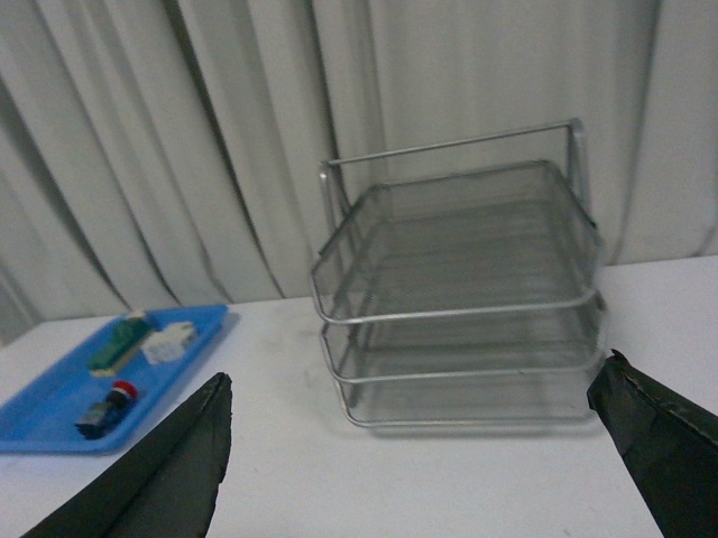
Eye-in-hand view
length the white terminal block please
About 88 mm.
what's the real distance the white terminal block near <168, 344> to the blue tray near <38, 417>
Looks like 214 mm.
